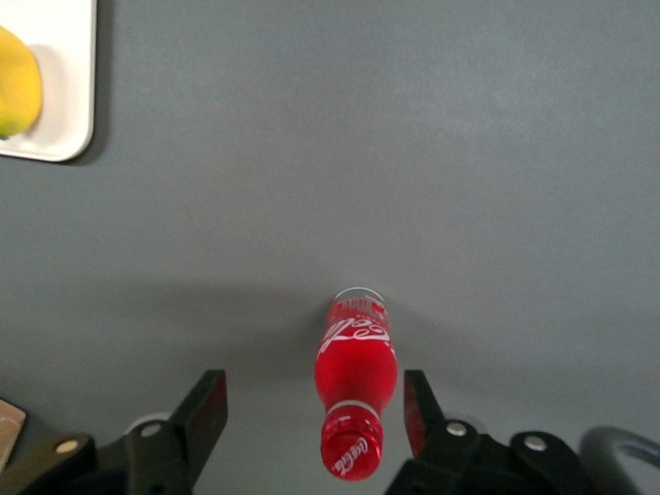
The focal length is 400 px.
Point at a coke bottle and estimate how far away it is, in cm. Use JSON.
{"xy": [355, 384], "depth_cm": 19.9}
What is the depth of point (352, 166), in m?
0.330
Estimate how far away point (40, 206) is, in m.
0.349
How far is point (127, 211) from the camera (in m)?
0.346
